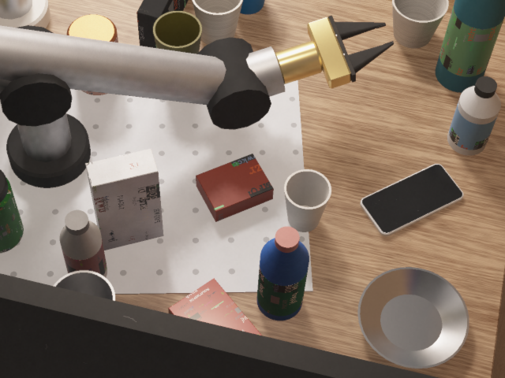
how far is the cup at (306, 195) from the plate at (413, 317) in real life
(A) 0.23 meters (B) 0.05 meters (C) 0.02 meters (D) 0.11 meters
A
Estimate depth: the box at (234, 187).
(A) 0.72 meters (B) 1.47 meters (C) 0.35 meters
B
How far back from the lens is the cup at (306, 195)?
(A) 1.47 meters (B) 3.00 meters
A
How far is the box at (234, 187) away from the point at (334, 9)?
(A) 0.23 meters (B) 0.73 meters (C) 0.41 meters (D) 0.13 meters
C
